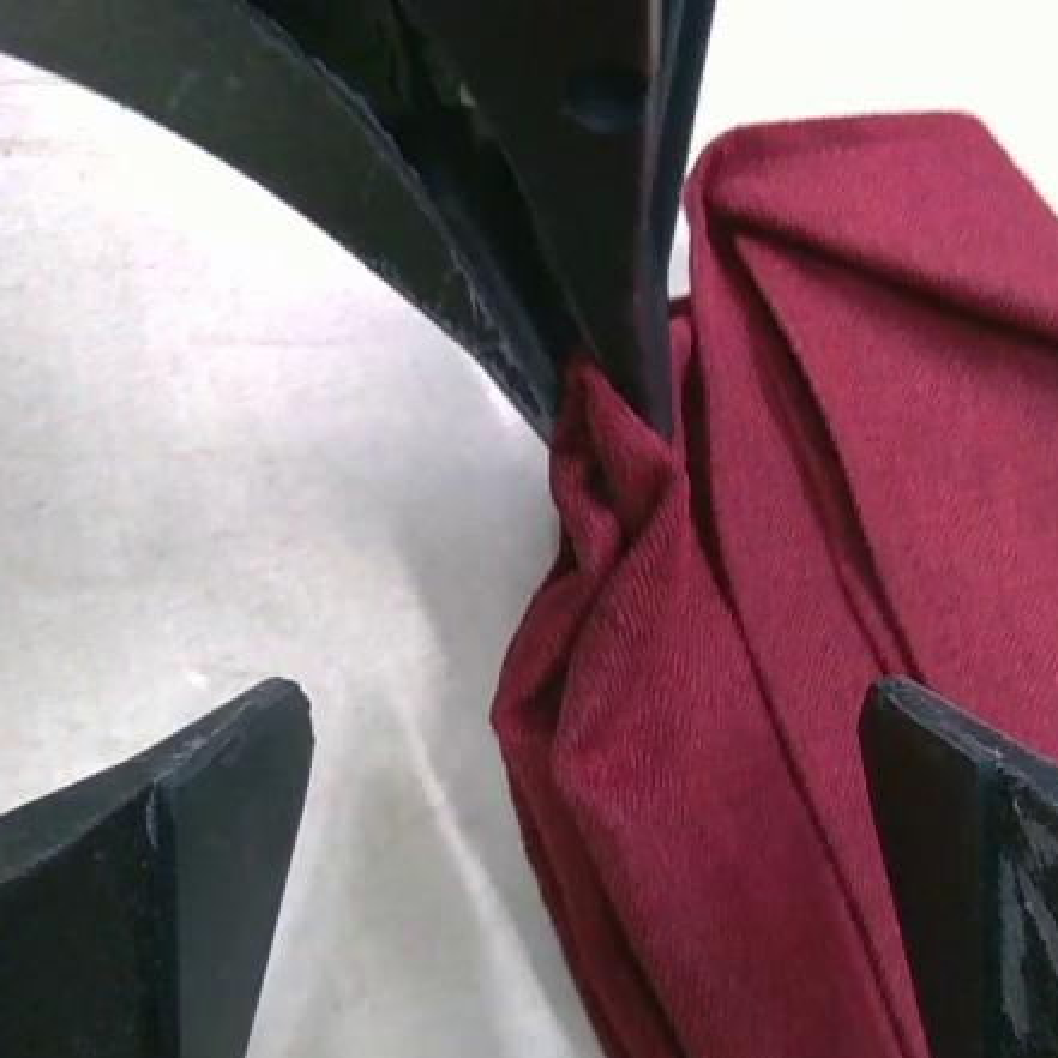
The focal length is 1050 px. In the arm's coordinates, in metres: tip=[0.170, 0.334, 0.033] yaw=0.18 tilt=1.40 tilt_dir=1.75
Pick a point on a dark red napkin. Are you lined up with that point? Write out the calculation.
Dark red napkin: at (946, 505)
Spot straight below the gripper: (582, 720)
Gap right in the picture ≈ 0.066 m
Gap up in the picture ≈ 0.046 m
Picture right, in the arm's axes = (cos(yaw), sin(yaw)) = (cos(0.18), sin(0.18)) = (0.984, 0.179)
Picture up, in the arm's axes = (-sin(yaw), cos(yaw)) = (-0.179, 0.984)
Move = gap right × picture right + gap up × picture up = 0.066 × (0.984, 0.179) + 0.046 × (-0.179, 0.984) = (0.057, 0.057) m
Goal = tip + move = (0.170, 0.334) + (0.057, 0.057) = (0.227, 0.391) m
Length of the move = √(0.057² + 0.057²) = 0.081 m
Lined up (within 0.02 m)? 0.081 ≥ 0.02, so no
